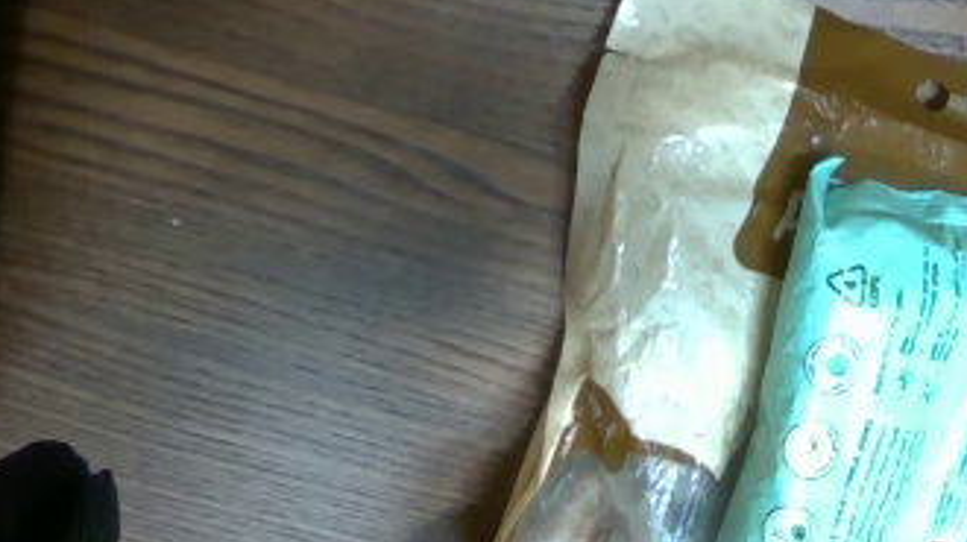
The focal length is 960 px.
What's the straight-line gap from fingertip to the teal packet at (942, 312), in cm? 13.5 centimetres
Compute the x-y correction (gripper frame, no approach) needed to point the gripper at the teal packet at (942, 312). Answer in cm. right 8.3 centimetres and down 4.5 centimetres
